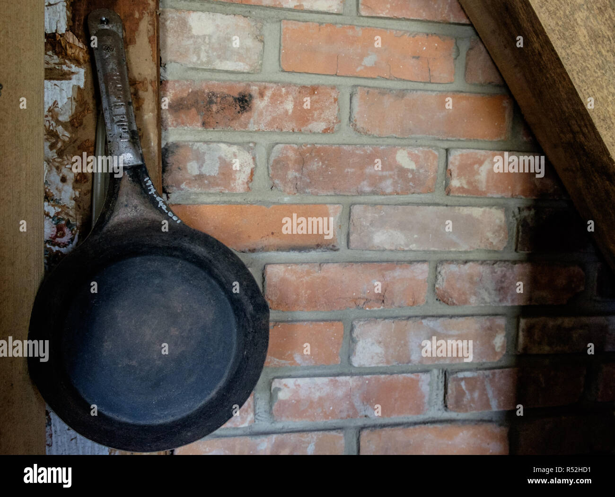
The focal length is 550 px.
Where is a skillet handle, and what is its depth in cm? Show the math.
Position in the image: (114, 86)
Edge pixels: (101, 8), (128, 165)
Span in pixels = sqrt((128 - 101)**2 + (165 - 8)**2) = 159 px
Real span ~ 16.3 cm
Depth = focal length * real span / span in pixels = 550 * 16.3 / 159 = 56.4 cm
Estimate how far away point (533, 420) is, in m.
0.738
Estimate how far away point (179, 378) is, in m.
0.603
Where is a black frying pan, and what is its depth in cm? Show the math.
Position in the image: (145, 304)
Edge pixels: (105, 9), (163, 448)
Span in pixels = sqrt((163 - 105)**2 + (448 - 9)**2) = 443 px
Real span ~ 48.0 cm
Depth = focal length * real span / span in pixels = 550 * 48.0 / 443 = 59.6 cm
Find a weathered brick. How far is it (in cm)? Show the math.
Position in the image: (249, 106)
Edge pixels: (163, 96), (336, 110)
Span in pixels = sqrt((336 - 163)**2 + (110 - 96)**2) = 174 px
Real span ~ 20.4 cm
Depth = focal length * real span / span in pixels = 550 * 20.4 / 174 = 64.5 cm
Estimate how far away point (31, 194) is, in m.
0.559
